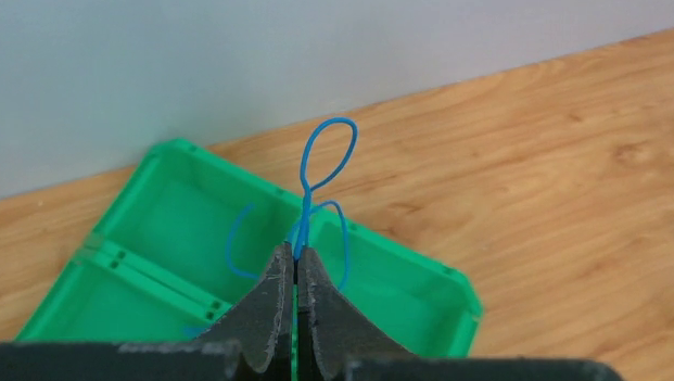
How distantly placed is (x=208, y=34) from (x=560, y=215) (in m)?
0.420

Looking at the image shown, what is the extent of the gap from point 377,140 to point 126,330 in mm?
329

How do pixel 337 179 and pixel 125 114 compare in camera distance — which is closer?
pixel 125 114

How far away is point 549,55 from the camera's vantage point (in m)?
0.626

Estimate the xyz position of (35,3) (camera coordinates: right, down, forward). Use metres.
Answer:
(-0.188, -0.117, 0.279)

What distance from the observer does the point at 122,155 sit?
0.459 m

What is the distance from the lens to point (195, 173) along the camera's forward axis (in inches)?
17.57

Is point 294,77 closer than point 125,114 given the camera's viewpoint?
No

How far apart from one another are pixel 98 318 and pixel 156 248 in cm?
8.3

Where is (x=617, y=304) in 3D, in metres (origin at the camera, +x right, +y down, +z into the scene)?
(0.292, 0.120, 0.509)

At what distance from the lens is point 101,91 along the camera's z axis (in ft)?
1.209

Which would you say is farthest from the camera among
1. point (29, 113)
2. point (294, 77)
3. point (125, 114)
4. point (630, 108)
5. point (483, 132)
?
point (630, 108)

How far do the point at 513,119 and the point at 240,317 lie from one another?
56.1 centimetres

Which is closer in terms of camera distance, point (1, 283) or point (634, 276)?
point (1, 283)

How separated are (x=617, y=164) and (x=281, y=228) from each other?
41.2 centimetres

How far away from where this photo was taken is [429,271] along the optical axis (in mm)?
412

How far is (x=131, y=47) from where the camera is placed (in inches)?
13.44

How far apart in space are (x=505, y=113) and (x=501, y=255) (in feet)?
0.599

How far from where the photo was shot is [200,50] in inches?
14.69

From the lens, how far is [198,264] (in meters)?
0.450

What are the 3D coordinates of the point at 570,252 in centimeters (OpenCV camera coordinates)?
(25.1, 6.7, 52.5)

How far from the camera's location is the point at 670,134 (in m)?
0.615

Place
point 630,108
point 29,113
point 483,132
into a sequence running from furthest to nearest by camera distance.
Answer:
point 630,108
point 483,132
point 29,113
